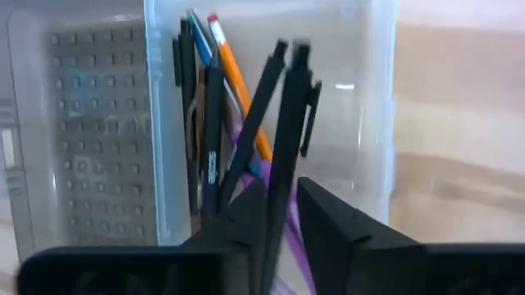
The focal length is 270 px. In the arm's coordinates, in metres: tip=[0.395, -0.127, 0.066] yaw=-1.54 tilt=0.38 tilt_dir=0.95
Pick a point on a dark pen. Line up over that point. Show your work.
Dark pen: at (286, 140)
Going straight down, the gripper lands at: (310, 161)
Error right in the image ≈ -0.005 m
Error up in the image ≈ 0.019 m
Image right, in the arm's axes = (cos(yaw), sin(yaw)) = (cos(-1.54), sin(-1.54)) = (0.031, -1.000)
Image up, in the arm's axes = (-sin(yaw), cos(yaw)) = (1.000, 0.031)
Move = error right × image right + error up × image up = -0.005 × (0.031, -1.000) + 0.019 × (1.000, 0.031) = (0.019, 0.006) m
Goal = tip + move = (0.395, -0.127) + (0.019, 0.006) = (0.414, -0.121) m
Distance to move = √(0.019² + 0.006²) = 0.01992 m
Lined up before the move (within 0.02 m)? 0.01992 < 0.02, so yes
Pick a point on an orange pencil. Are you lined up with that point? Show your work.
Orange pencil: at (238, 90)
Going straight down, the gripper lands at: (310, 161)
Error right in the image ≈ -0.048 m
Error up in the image ≈ 0.046 m
Image right, in the arm's axes = (cos(yaw), sin(yaw)) = (cos(-1.54), sin(-1.54)) = (0.031, -1.000)
Image up, in the arm's axes = (-sin(yaw), cos(yaw)) = (1.000, 0.031)
Move = error right × image right + error up × image up = -0.048 × (0.031, -1.000) + 0.046 × (1.000, 0.031) = (0.045, 0.049) m
Goal = tip + move = (0.395, -0.127) + (0.045, 0.049) = (0.440, -0.078) m
Distance to move = √(0.045² + 0.049²) = 0.067 m
Lined up (within 0.02 m)? 0.067 ≥ 0.02, so no
